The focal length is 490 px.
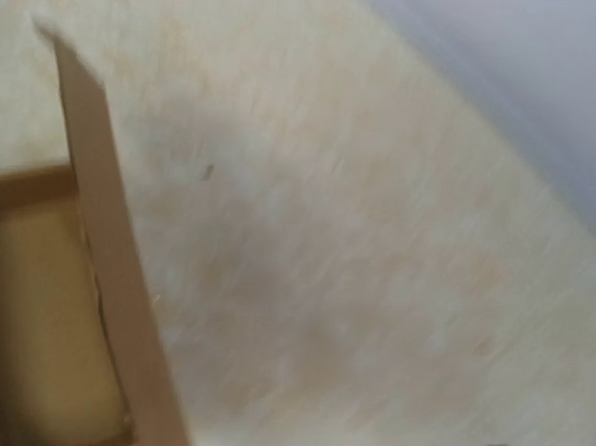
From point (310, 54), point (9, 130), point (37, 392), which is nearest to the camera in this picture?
point (37, 392)

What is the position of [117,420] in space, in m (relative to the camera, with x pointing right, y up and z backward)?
(-0.119, -0.130, -0.296)

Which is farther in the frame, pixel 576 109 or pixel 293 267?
pixel 576 109

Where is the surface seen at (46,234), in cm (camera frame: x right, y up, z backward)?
(-17.7, -0.8, -32.1)

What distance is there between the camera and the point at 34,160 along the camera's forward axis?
33.6cm

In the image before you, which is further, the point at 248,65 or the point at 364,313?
the point at 248,65

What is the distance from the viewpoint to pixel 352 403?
0.357 meters

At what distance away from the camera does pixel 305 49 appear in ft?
1.522

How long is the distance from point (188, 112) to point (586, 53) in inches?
15.66

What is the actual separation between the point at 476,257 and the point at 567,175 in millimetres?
209

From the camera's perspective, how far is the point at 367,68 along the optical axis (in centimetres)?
48.4

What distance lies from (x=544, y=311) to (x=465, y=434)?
159 millimetres

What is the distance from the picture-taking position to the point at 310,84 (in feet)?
1.475

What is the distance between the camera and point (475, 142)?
50.2 centimetres

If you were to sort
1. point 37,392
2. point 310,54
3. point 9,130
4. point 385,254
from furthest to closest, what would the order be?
point 310,54
point 385,254
point 9,130
point 37,392

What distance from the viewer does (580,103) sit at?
0.484m

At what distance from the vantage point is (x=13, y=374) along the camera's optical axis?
0.283 meters

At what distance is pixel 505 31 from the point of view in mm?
485

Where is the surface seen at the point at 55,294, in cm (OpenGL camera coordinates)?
(-16.5, -4.9, -30.9)

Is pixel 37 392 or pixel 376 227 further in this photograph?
pixel 376 227

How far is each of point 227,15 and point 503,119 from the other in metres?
0.332

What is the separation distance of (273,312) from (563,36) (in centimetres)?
39.9

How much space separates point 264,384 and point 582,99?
440 millimetres
